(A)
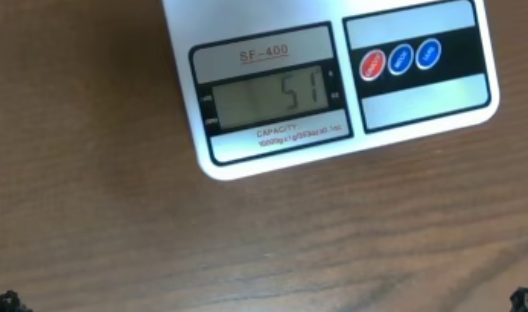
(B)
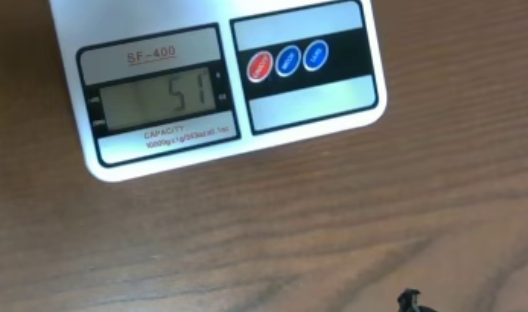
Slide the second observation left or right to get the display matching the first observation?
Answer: right
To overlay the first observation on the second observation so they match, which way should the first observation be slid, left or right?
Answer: left
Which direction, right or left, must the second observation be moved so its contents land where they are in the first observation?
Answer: right
